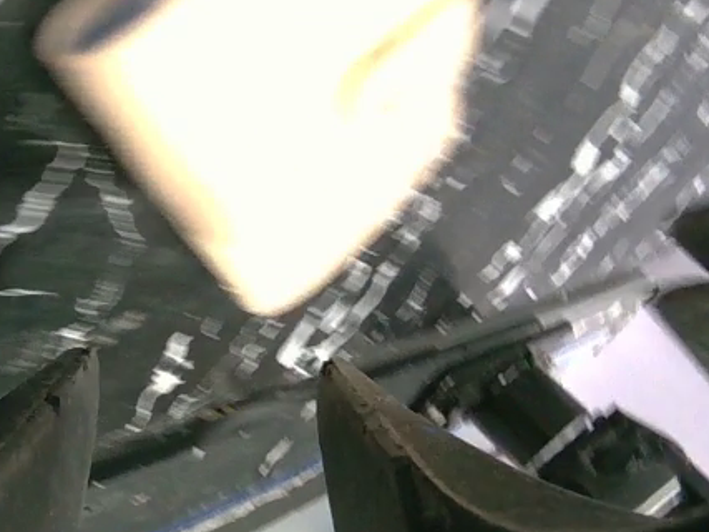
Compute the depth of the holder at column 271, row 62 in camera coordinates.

130 millimeters.

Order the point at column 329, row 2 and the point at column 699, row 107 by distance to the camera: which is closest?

The point at column 329, row 2.

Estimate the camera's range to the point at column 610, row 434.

483 millimeters.

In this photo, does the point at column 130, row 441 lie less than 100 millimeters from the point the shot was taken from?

Nope.

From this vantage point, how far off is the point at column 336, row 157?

165 millimeters.

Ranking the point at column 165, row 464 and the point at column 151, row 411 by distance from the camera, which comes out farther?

The point at column 165, row 464.

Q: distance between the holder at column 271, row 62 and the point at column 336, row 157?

38 millimeters.

